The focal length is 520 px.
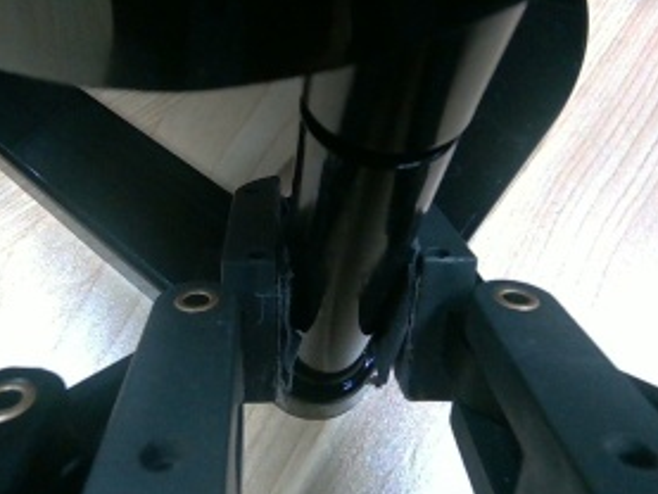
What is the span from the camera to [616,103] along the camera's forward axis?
0.17 m

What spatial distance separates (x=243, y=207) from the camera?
0.09 m

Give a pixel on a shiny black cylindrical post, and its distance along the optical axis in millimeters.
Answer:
[352,245], 75 millimeters

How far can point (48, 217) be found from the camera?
120 millimetres

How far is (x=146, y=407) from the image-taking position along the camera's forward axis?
0.06m

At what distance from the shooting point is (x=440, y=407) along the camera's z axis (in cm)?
11.2

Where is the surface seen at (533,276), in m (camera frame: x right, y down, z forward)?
(0.050, 0.007, 0.132)

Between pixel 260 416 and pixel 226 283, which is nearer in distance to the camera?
pixel 226 283

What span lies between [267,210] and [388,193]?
0.103 feet

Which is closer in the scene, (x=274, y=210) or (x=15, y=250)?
(x=274, y=210)

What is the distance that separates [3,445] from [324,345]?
52 millimetres

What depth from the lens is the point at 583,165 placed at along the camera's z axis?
6.03 inches

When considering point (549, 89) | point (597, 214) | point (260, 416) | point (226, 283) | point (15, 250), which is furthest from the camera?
point (549, 89)

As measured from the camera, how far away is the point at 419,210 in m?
0.07

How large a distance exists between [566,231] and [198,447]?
11.9 cm

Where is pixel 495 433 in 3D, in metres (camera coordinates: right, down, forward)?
(0.023, 0.026, 0.075)

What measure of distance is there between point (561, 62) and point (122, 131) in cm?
14.0

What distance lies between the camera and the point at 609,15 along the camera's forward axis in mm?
192
